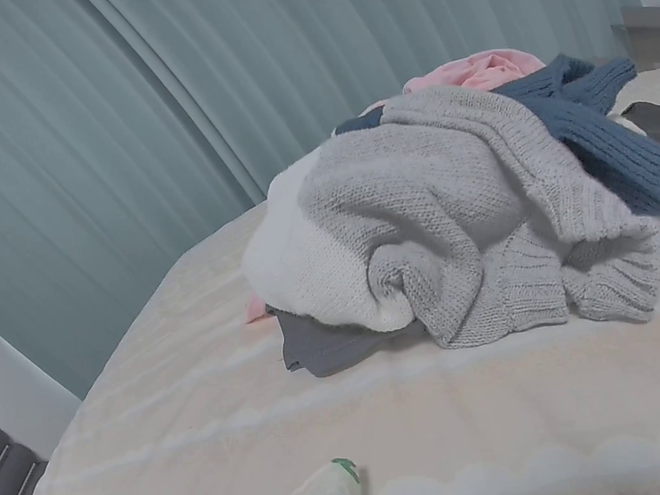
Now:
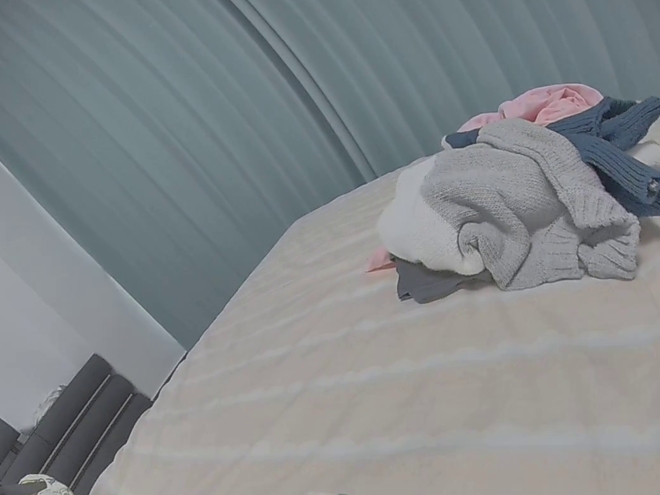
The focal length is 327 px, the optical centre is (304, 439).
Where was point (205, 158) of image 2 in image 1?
[82, 195]
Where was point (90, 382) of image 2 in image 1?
out of view
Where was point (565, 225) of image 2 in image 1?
[533, 237]
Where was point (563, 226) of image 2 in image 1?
[530, 239]
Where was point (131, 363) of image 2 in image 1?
[27, 429]
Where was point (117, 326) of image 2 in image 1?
[9, 390]
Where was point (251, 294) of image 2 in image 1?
[127, 353]
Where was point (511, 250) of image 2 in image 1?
[455, 285]
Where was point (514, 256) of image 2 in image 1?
[461, 294]
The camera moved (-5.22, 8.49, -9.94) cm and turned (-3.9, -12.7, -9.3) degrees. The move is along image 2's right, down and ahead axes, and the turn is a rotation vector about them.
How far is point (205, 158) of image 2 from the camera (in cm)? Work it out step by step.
In image 1: (82, 195)
Lens distortion: too large to triangulate
Depth by eye ~ 115.0 cm
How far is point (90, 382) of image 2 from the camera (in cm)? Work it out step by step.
In image 1: out of view, so can't triangulate
Depth by eye ~ 170.1 cm
